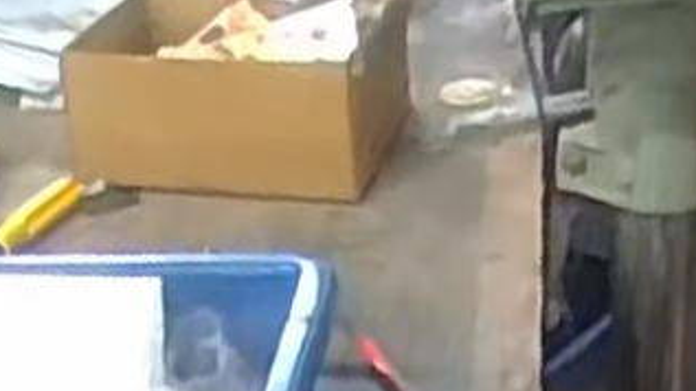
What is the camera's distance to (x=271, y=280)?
1.721 feet

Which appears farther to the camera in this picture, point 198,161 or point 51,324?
point 198,161

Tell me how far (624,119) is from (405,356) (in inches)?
5.39

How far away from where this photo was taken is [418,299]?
25.30 inches

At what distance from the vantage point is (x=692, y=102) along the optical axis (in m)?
0.66

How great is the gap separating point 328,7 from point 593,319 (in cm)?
86.3

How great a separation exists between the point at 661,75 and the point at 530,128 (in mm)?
140

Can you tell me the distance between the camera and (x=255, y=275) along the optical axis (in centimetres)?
52.6

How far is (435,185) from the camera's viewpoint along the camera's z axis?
0.73 meters

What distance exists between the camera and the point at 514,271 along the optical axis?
650 mm

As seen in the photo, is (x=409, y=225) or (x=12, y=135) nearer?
(x=409, y=225)

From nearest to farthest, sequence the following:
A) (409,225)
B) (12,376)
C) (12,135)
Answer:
(12,376), (409,225), (12,135)

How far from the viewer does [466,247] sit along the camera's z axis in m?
0.68

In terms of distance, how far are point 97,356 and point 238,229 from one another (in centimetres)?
21.9

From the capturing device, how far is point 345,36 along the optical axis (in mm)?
778

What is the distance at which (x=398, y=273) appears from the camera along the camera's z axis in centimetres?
66.5

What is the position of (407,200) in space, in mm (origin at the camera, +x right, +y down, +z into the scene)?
(27, 3, 720)

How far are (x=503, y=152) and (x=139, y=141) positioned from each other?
6.87 inches

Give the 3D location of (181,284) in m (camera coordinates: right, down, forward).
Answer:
(-0.056, 0.030, 0.523)

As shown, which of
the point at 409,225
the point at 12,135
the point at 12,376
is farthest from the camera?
the point at 12,135

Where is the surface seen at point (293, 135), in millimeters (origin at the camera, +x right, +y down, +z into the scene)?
(-25, -27, 705)
